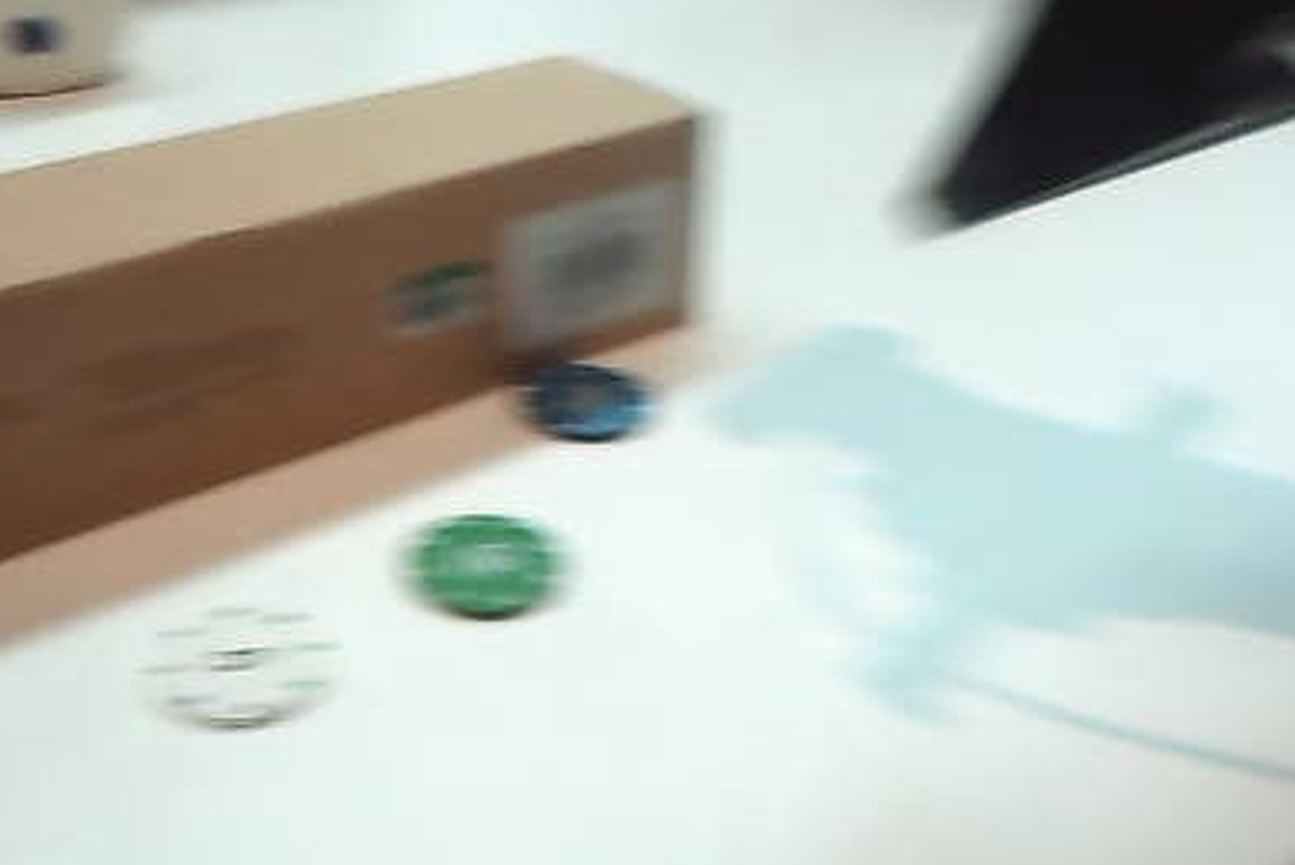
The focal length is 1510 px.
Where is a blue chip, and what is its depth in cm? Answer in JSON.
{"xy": [575, 399], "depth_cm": 42.0}
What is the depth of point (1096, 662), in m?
0.337
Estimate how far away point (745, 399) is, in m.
0.427
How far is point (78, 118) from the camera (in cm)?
58.6
